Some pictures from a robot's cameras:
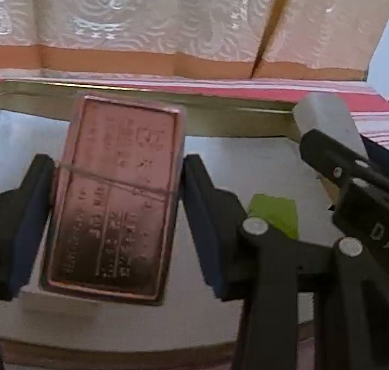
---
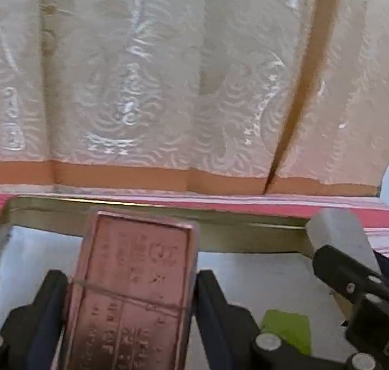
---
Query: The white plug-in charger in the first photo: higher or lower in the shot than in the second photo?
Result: Higher.
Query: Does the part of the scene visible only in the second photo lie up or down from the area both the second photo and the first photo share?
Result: Up.
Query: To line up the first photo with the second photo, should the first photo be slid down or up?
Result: Down.
